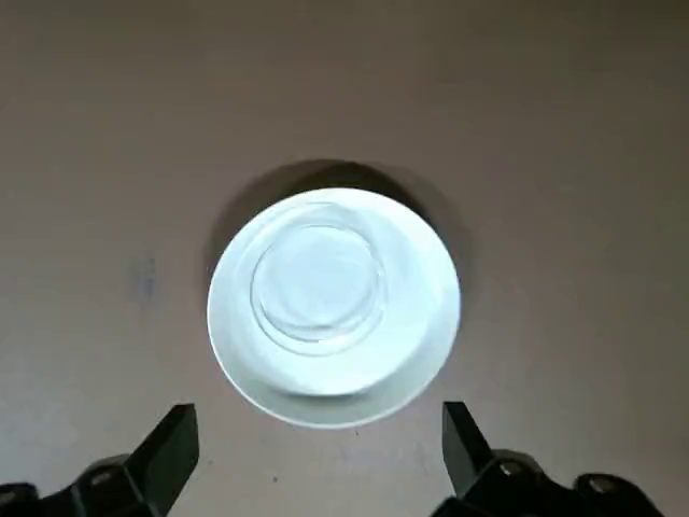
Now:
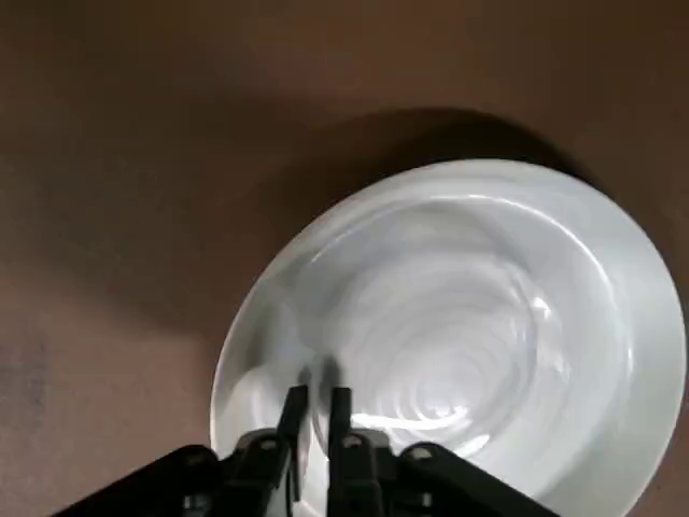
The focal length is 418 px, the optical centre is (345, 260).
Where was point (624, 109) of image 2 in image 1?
[449, 150]
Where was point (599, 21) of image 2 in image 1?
[432, 107]
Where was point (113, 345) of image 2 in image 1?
[187, 261]
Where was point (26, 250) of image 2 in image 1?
[150, 213]
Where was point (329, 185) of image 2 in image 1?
[294, 186]
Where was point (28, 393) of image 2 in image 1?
[146, 283]
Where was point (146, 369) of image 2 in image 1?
[202, 275]
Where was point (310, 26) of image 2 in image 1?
[285, 111]
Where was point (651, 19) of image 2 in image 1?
[460, 106]
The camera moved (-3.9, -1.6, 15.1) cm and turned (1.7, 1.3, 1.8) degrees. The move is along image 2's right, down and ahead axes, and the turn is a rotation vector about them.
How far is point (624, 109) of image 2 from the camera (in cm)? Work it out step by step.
Same point in image 1: (449, 150)
Lens distortion: small
Corrected for the turn = (449, 150) rotated by (-1.7, -1.3, -1.8) degrees = (435, 161)
Parallax in x = 435 - 624 = -189 px
Pixels from centre = 435 - 345 = 90 px
Depth = (focal length * move right - pixels from centre * move ahead) / parallax = (418 * (-3.9) - 90 * 15.1) / (-189) = (-1630.2 - 1359) / (-189) = -2989.2 / (-189) = 15.8 cm
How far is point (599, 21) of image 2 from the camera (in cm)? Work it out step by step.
Same point in image 1: (432, 107)
Lens distortion: small
Corrected for the turn = (432, 107) rotated by (-1.7, -1.3, -1.8) degrees = (417, 119)
Parallax in x = 417 - 599 = -182 px
Pixels from centre = 417 - 345 = 72 px
Depth = (focal length * move right - pixels from centre * move ahead) / parallax = (418 * (-3.9) - 72 * 15.1) / (-182) = (-1630.2 - 1087.2) / (-182) = -2717.4 / (-182) = 14.9 cm
